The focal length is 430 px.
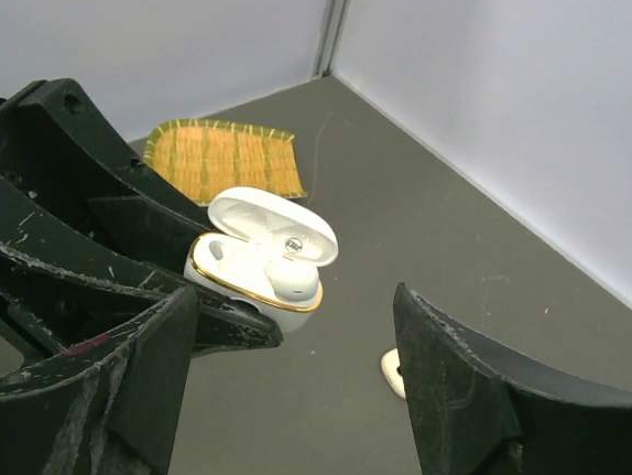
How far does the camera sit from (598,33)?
54.1 cm

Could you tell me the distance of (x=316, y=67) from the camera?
2.883ft

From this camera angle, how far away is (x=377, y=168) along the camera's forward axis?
0.703 metres

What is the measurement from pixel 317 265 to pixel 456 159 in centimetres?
64.7

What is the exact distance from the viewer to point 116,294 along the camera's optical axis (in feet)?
0.479

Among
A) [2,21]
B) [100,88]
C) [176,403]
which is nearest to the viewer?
[176,403]

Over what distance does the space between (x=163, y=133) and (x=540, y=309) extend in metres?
0.574

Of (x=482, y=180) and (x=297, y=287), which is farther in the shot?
(x=482, y=180)

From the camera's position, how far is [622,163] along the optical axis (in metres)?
0.581

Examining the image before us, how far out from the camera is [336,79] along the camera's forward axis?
0.847 meters

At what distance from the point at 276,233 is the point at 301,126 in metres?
0.589

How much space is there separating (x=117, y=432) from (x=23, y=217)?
84 millimetres

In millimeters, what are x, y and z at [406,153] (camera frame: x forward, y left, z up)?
(743, -155, 144)

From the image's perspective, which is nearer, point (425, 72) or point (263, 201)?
point (263, 201)

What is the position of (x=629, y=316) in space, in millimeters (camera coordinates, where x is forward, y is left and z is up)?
(613, -443, -112)

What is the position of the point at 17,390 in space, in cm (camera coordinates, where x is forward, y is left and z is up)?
(6.5, 4.6, -2.4)

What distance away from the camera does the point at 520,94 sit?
0.638 m

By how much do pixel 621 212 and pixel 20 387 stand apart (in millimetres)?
723

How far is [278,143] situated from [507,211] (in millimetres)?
383

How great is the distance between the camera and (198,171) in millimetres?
605

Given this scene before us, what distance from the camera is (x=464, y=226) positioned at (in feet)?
2.162

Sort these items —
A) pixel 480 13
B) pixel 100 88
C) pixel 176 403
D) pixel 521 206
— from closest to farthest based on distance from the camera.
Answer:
pixel 176 403 → pixel 100 88 → pixel 480 13 → pixel 521 206

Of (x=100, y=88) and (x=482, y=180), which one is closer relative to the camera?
(x=100, y=88)
